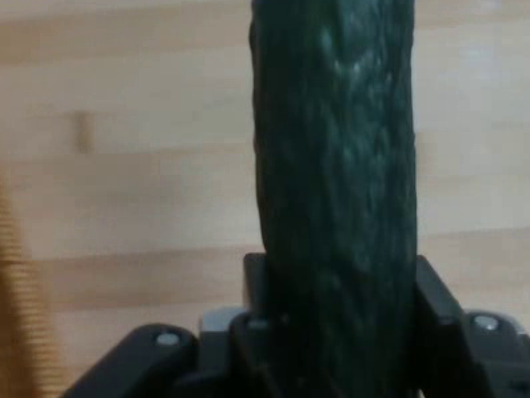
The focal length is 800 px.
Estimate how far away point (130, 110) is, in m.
0.39
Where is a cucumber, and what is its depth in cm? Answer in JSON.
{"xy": [337, 128], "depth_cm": 14.4}
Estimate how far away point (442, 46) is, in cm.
38.2
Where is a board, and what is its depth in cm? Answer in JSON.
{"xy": [138, 168], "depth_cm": 38.1}
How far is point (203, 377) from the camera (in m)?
0.13
